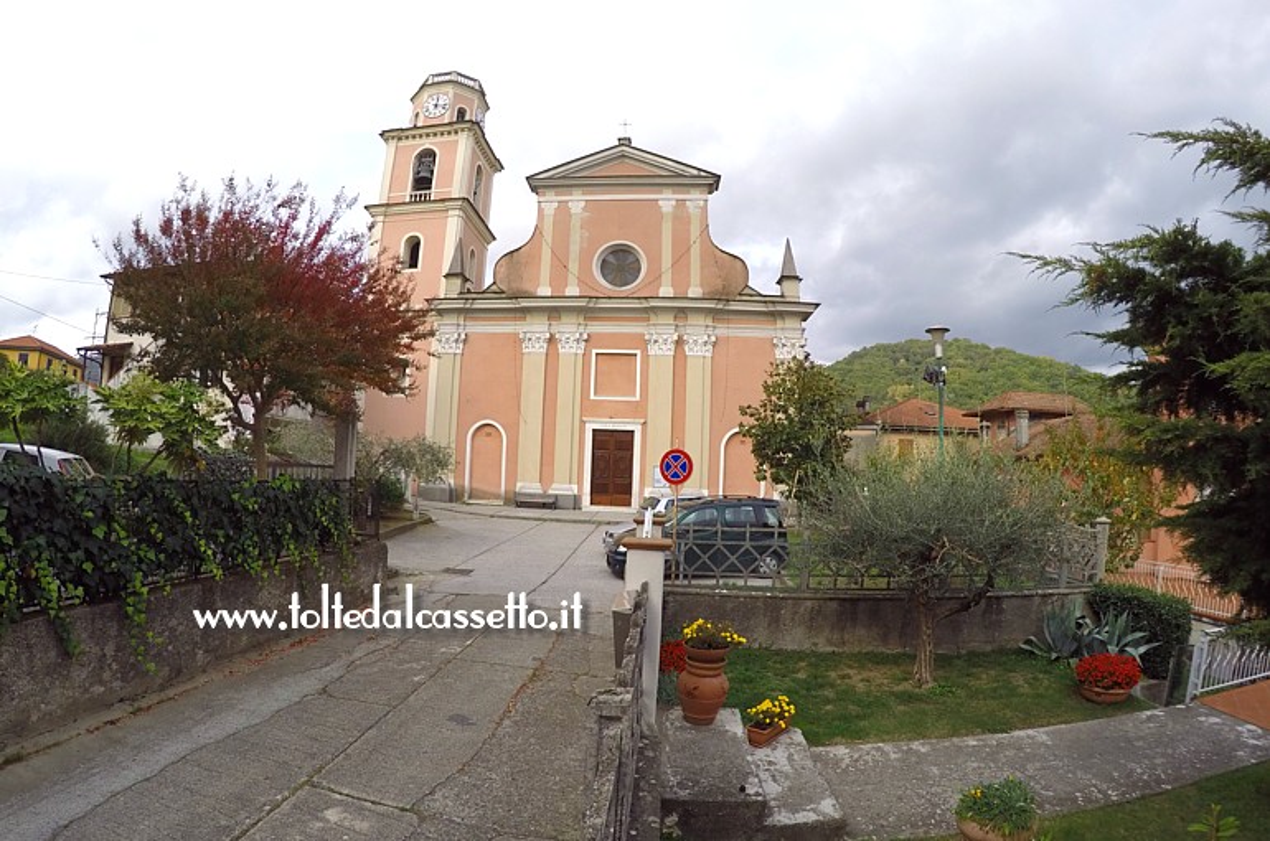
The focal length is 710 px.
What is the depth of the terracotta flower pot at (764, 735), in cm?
594.5
